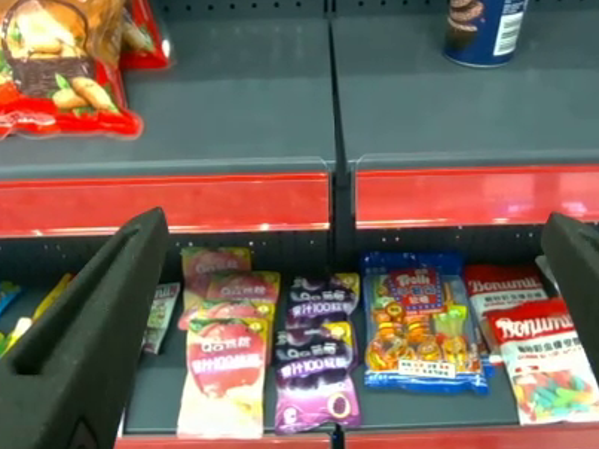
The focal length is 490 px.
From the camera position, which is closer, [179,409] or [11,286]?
[179,409]

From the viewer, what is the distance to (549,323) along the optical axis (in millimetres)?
657

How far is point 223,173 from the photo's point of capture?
0.339 m

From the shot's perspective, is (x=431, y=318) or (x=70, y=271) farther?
(x=70, y=271)

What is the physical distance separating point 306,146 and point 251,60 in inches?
6.78

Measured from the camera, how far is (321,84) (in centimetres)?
43.5

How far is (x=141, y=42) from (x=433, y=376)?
516 mm

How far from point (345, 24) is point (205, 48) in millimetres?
154

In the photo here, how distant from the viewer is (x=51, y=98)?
14.96 inches

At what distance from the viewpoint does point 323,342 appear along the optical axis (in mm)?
689

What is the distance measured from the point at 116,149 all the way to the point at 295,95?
151 mm

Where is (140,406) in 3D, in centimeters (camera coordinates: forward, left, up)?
(65.5, 21.4, -24.7)

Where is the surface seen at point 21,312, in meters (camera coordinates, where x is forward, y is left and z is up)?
(0.808, 0.453, -0.146)

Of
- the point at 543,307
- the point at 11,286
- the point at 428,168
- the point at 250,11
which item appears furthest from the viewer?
the point at 11,286

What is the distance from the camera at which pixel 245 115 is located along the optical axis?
0.397m

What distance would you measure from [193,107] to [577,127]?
30.0 centimetres

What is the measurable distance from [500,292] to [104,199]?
23.64 inches

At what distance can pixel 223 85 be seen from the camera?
1.456ft

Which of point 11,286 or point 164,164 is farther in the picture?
point 11,286

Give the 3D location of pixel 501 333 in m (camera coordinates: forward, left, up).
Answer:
(0.659, -0.283, -0.153)

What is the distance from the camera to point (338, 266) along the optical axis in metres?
0.808

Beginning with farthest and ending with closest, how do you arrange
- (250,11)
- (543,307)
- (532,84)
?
1. (543,307)
2. (250,11)
3. (532,84)

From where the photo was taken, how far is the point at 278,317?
2.431ft
